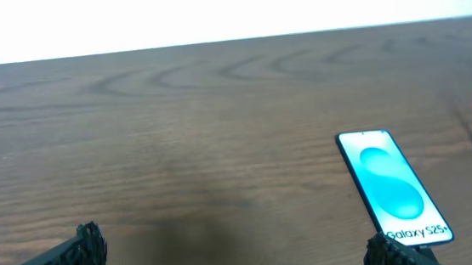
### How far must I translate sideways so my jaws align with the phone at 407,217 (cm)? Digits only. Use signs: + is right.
18.4

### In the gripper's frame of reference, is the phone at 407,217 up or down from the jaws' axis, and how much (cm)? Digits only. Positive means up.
-12.0

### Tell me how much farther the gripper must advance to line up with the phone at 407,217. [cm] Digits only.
16.4

